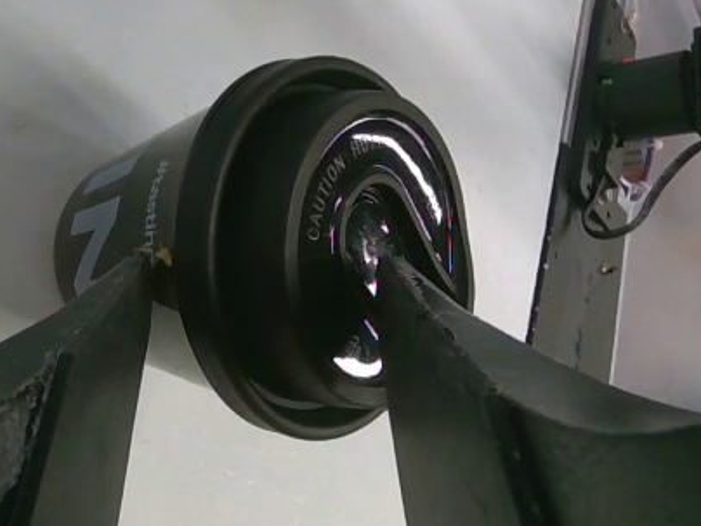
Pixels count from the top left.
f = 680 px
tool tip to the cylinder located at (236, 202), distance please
2 cm.

